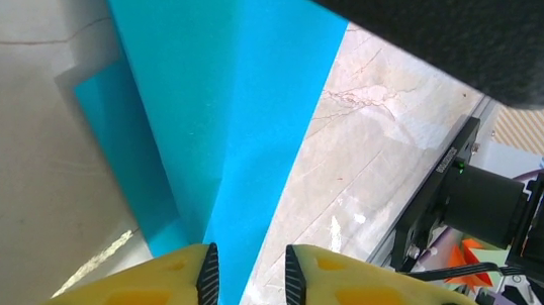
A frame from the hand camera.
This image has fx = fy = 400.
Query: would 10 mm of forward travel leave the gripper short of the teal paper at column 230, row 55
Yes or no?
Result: yes
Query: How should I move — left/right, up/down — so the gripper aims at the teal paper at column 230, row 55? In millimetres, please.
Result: left: 5 mm; up: 42 mm
